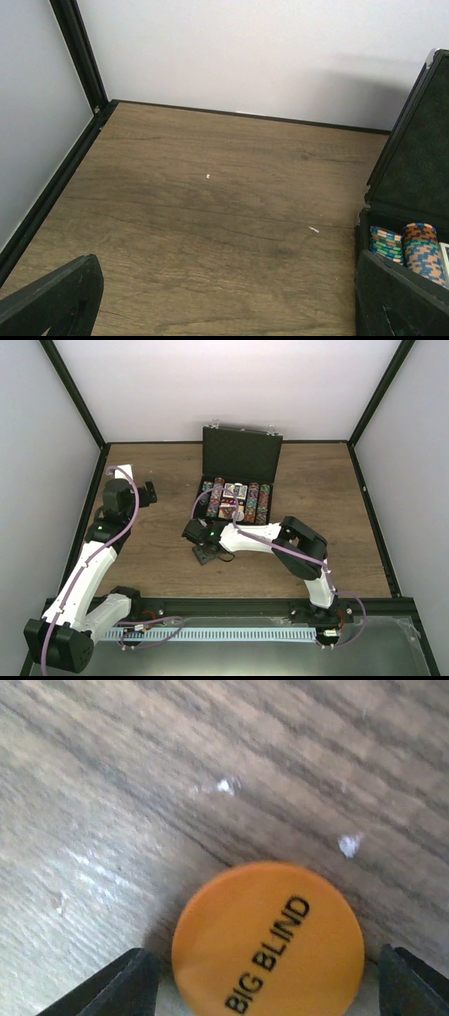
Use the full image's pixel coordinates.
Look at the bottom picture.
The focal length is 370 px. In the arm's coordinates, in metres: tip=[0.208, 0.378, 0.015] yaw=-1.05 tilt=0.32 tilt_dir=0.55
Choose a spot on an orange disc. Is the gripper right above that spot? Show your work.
Orange disc: at (268, 953)
Going straight down, the gripper lands at: (266, 971)
Error right in the picture ≈ 0.001 m
Error up in the picture ≈ 0.008 m
Picture right, in the arm's axes = (cos(yaw), sin(yaw)) = (cos(-1.05), sin(-1.05)) = (0.498, -0.867)
Picture up, in the arm's axes = (-sin(yaw), cos(yaw)) = (0.867, 0.498)
Move = error right × picture right + error up × picture up = 0.001 × (0.498, -0.867) + 0.008 × (0.867, 0.498) = (0.007, 0.003) m
Goal = tip + move = (0.208, 0.378) + (0.007, 0.003) = (0.215, 0.381) m
Distance to move = √(0.007² + 0.003²) = 0.008 m
Lined up (within 0.02 m)? 0.008 < 0.02, so yes
